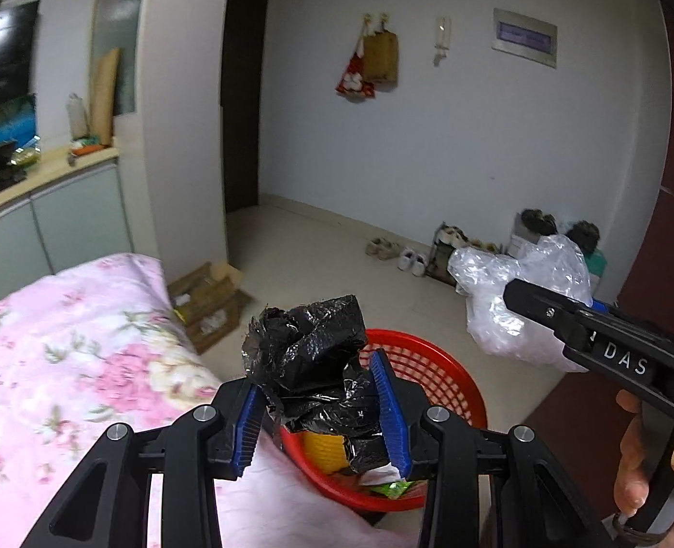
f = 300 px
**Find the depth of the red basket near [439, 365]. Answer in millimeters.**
Roughly 316 mm

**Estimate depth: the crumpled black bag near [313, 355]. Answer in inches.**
Roughly 4.2 in

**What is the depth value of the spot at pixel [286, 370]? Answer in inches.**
Roughly 3.9 in

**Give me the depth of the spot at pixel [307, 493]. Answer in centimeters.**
Roughly 16.6 cm

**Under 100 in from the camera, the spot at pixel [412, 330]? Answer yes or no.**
Yes

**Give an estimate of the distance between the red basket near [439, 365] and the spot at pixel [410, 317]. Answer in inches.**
Roughly 43.6 in

